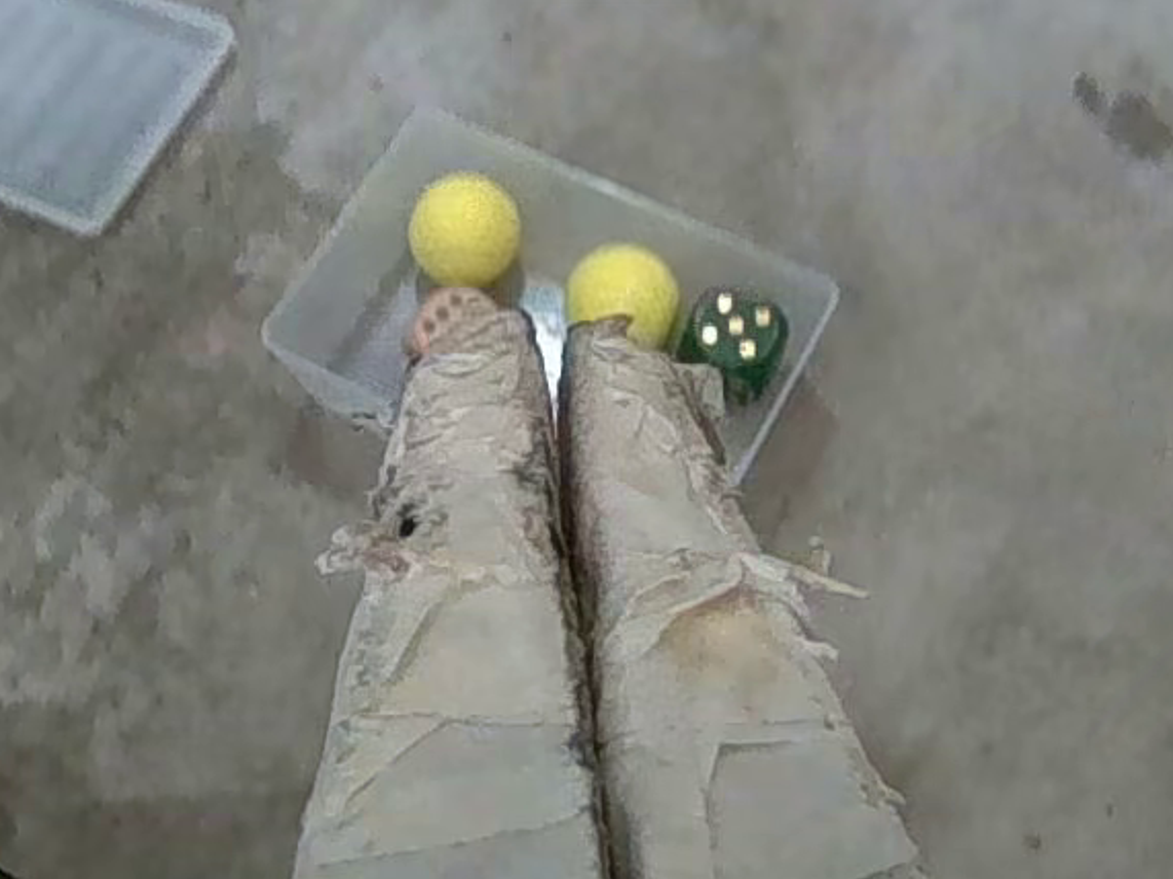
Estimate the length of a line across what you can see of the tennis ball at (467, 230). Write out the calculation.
Physical size ≈ 6.5 cm
Endpoints: (409, 230), (518, 230)
Size in the image = 518 - 409 = 109 px
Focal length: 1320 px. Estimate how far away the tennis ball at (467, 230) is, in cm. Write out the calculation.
Distance from the camera = focal length × physical size / size in the image = 1320 × 6.5 / 109 = 78.7 cm
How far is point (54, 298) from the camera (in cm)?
84.4
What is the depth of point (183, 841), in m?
0.698
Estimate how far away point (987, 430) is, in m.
0.748
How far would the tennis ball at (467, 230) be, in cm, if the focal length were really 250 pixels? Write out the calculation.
Distance from the camera = focal length × physical size / size in the image = 250 × 6.5 / 109 = 14.9 cm
